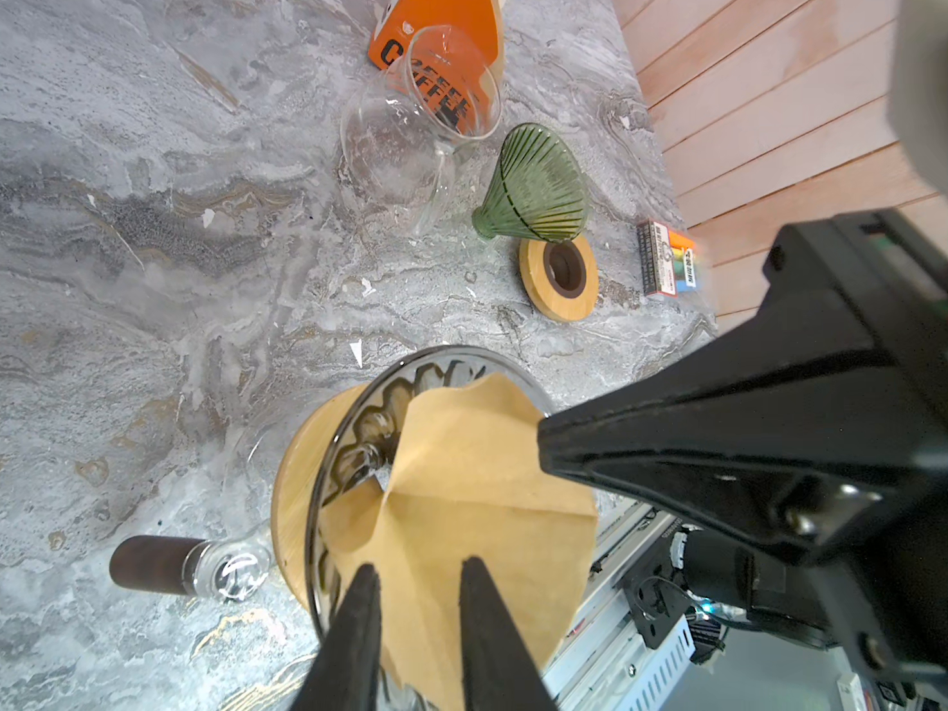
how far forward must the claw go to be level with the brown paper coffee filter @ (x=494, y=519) 6 cm.
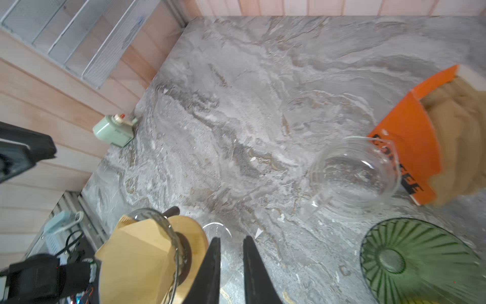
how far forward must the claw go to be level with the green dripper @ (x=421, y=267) 6 cm.
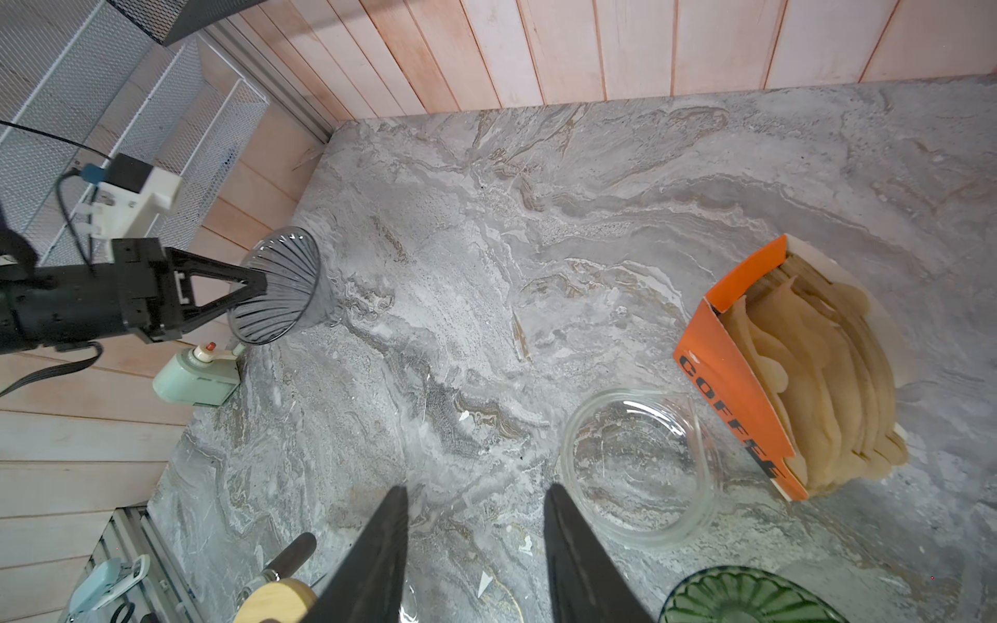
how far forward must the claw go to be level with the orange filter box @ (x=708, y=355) 12 cm.
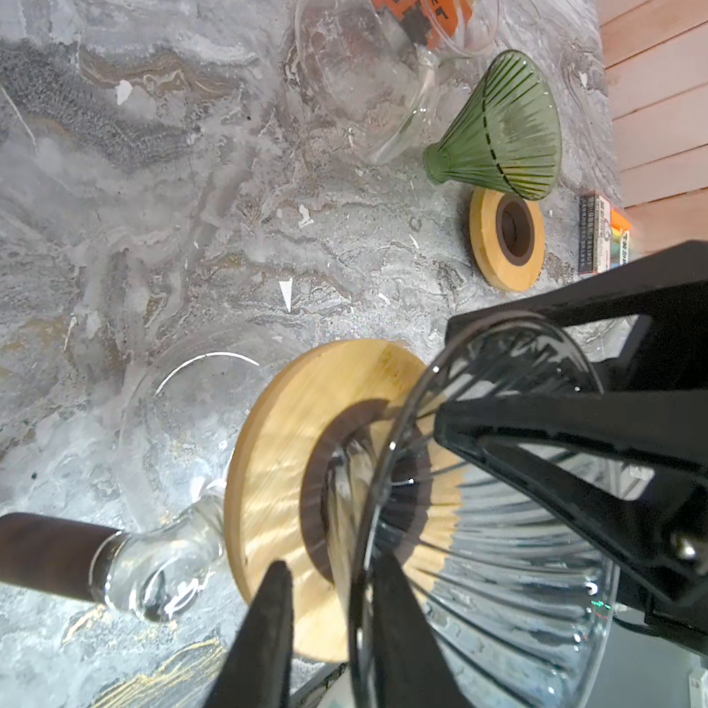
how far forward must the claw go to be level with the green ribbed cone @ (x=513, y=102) 31 cm.
